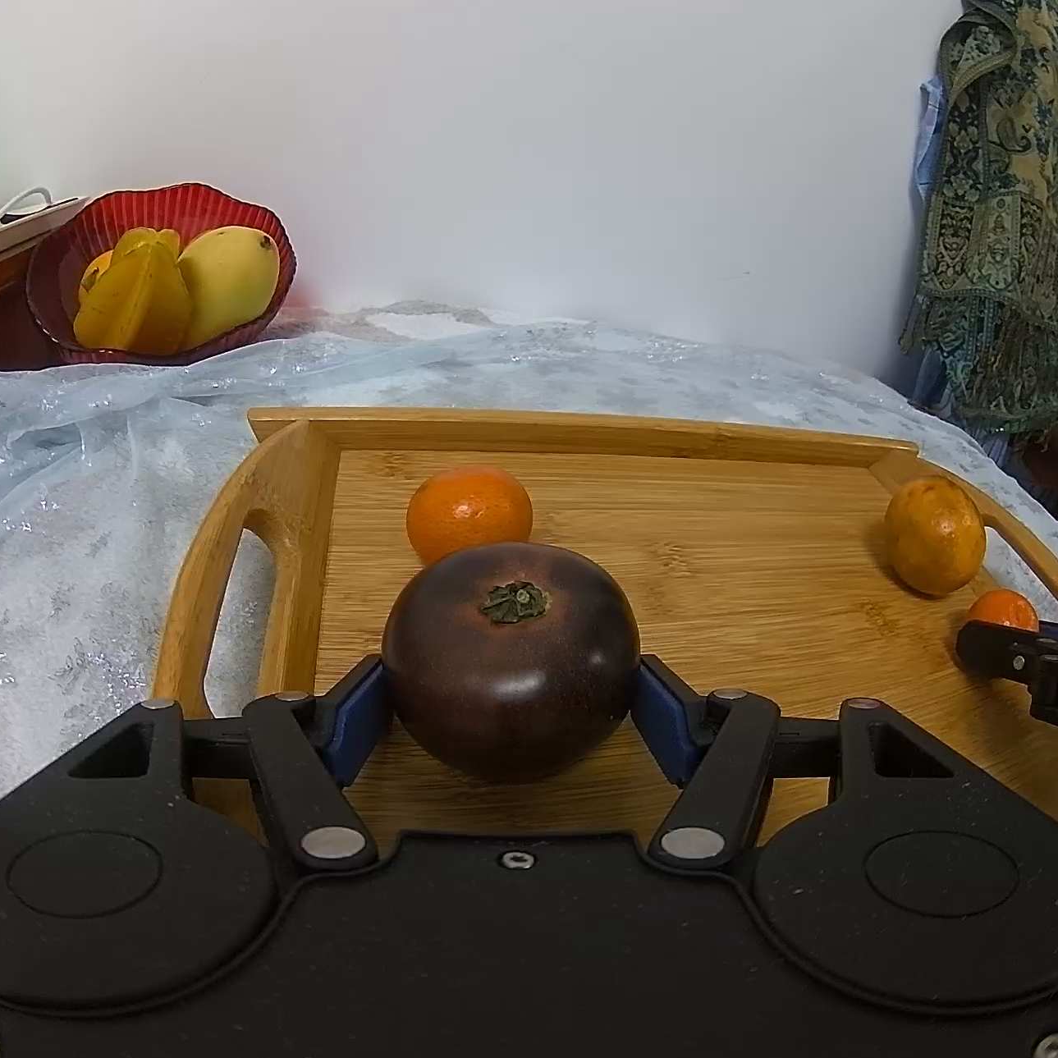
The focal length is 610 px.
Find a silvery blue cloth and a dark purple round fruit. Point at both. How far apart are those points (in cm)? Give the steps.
Silvery blue cloth: pixel (69, 534), depth ≈ 21.0 cm
Dark purple round fruit: pixel (512, 682), depth ≈ 12.0 cm
Difference in the image plane ≈ 19.1 cm
Depth difference = 21.0 - 12.0 = 9.0 cm
Distance = sqrt(difference in the image plane^2 + depth difference^2) = sqrt(19.1^2 + 9.0^2) = 21.1 cm
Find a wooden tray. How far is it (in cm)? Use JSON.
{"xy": [602, 428], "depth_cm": 28.2}
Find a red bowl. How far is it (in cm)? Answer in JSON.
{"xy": [110, 214], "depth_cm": 37.8}
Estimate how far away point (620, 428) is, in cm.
28.4
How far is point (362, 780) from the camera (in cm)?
14.4
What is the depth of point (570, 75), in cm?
45.9
